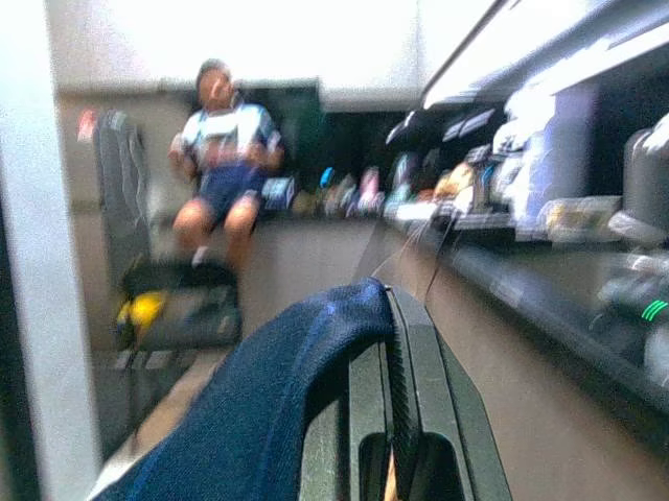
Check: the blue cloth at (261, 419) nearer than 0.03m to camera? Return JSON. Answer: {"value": false}
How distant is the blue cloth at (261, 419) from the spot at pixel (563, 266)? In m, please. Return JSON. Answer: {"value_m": 0.912}
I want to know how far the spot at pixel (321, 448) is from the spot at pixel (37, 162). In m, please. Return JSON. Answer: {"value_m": 1.133}
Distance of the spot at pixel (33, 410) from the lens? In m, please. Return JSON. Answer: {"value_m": 0.920}
